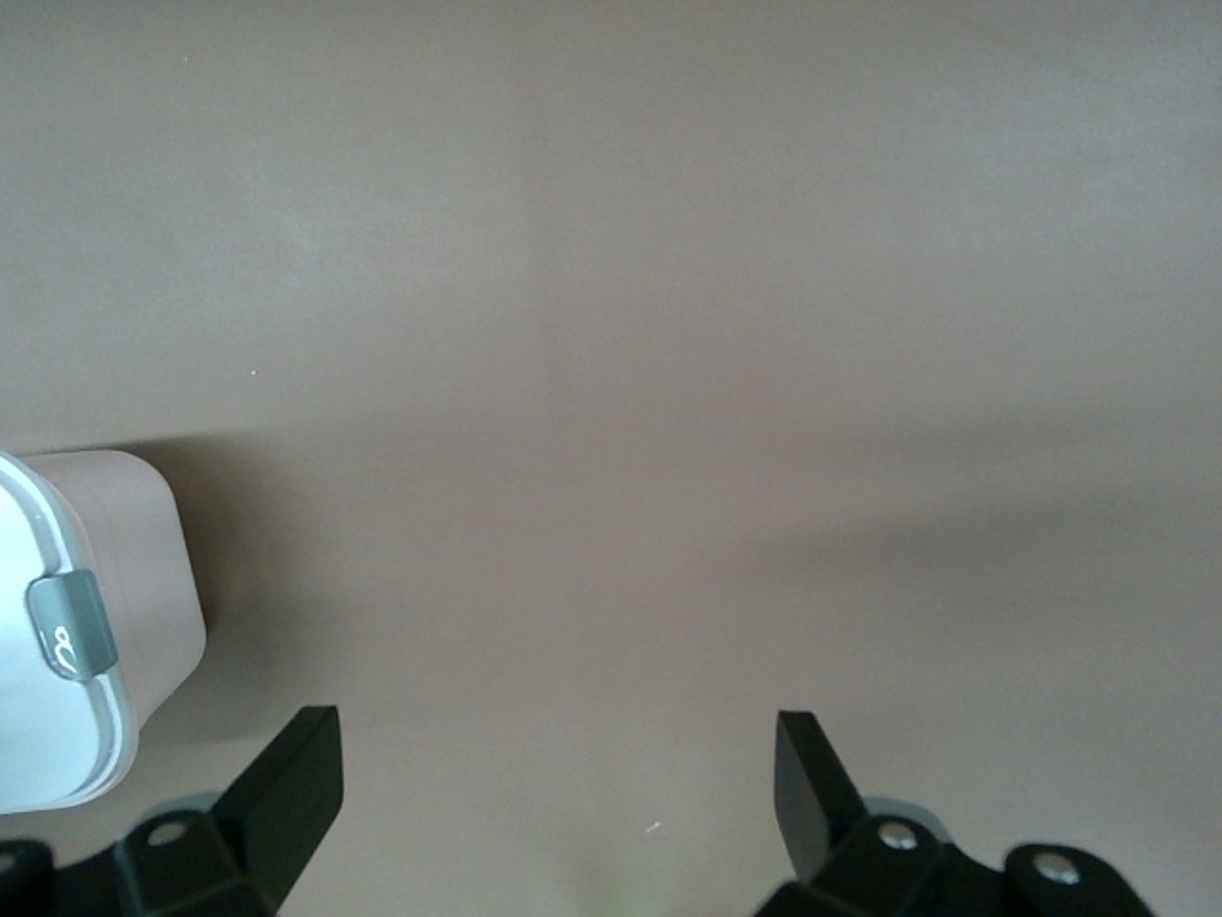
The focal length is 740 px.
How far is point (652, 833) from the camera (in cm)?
64.0
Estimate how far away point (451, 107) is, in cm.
51.6
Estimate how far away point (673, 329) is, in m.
0.545
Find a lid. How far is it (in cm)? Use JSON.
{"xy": [65, 717], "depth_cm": 44.3}
